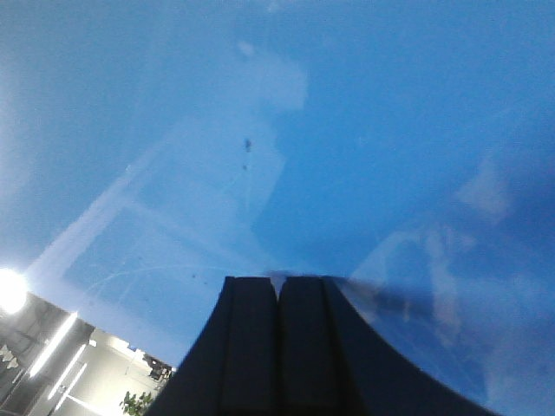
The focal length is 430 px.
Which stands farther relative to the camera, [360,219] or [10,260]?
[10,260]

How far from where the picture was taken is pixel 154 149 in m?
0.112

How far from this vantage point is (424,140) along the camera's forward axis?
0.090m

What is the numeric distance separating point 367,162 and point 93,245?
4.03 inches

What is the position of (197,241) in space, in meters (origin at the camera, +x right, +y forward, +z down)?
(-0.024, 0.130, 0.015)

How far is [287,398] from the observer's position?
0.071 metres

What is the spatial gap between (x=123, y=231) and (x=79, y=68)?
0.180 feet

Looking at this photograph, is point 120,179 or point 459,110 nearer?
point 459,110

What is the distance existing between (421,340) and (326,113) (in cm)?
7.5

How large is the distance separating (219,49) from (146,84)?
0.89 inches

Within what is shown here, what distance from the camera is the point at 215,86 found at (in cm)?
9.6

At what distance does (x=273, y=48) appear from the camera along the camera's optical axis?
0.286ft

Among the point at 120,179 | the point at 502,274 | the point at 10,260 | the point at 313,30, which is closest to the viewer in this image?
the point at 313,30

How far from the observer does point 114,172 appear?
12.4 centimetres

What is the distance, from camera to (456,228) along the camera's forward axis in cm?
10.0

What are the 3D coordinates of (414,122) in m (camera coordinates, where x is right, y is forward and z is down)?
(0.028, 0.088, -0.015)

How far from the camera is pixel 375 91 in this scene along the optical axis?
0.285 feet

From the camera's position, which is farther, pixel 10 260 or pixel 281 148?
pixel 10 260

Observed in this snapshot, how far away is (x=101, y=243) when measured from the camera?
0.481 ft

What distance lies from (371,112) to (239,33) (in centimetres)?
3.2

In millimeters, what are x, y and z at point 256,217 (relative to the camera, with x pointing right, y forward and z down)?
(-5, 115, 6)

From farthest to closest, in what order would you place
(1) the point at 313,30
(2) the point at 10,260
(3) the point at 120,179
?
(2) the point at 10,260
(3) the point at 120,179
(1) the point at 313,30

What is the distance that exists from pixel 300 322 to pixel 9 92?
0.097m
